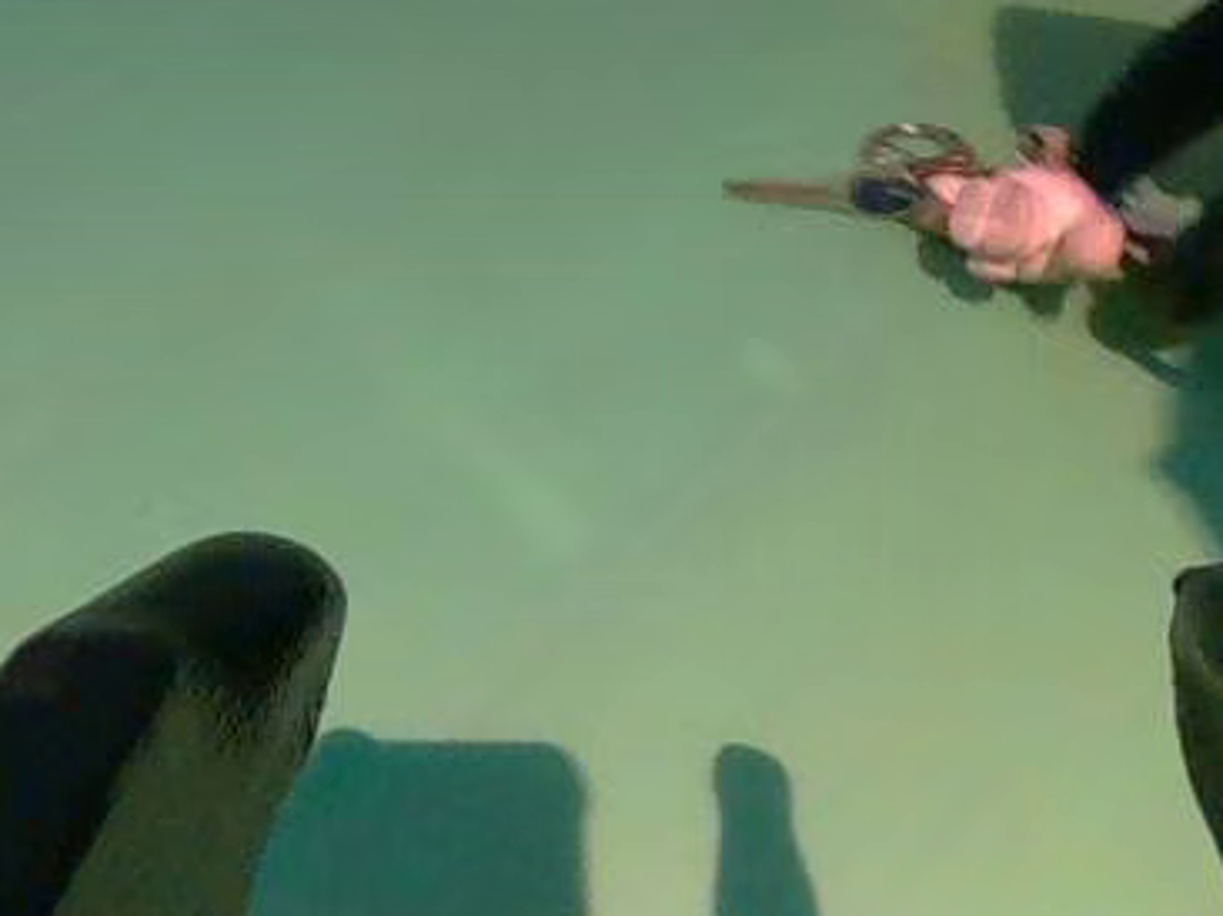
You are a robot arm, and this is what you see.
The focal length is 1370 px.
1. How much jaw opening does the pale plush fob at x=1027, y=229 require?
2.5 cm
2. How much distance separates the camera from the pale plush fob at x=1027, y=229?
29.6 cm
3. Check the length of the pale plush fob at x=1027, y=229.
3.7 cm
